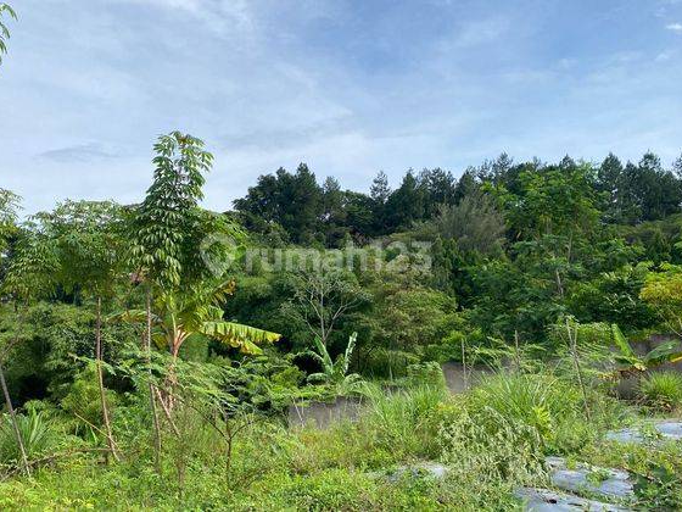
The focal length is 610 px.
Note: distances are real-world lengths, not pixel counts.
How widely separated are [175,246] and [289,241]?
2145cm

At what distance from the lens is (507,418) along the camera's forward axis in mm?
5019

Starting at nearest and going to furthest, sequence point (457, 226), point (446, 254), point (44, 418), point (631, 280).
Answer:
point (631, 280) < point (44, 418) < point (446, 254) < point (457, 226)

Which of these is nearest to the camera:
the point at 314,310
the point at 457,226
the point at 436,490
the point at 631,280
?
the point at 436,490

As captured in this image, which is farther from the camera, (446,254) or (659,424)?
(446,254)

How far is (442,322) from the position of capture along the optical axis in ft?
57.1

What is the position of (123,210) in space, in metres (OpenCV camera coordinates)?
(-2.74, -0.58, 7.57)

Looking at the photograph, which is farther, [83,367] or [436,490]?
[83,367]

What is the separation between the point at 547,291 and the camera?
1016cm

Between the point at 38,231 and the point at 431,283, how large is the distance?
15.1 metres

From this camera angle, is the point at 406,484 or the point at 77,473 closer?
the point at 406,484

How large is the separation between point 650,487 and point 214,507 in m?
2.56

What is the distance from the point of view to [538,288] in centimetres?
1027

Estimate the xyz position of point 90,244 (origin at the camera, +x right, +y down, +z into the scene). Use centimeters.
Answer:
(-316, -15, 757)

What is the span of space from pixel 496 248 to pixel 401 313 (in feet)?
33.6

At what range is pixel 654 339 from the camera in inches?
409

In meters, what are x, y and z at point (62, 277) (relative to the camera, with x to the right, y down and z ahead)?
(-3.70, 0.28, 7.95)

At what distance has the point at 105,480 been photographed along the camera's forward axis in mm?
4899

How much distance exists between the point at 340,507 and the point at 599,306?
25.1 feet

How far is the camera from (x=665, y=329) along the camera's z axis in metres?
10.3

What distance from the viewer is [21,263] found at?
7661 millimetres

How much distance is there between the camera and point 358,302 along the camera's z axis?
18.2 meters

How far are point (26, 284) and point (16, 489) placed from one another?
492 cm
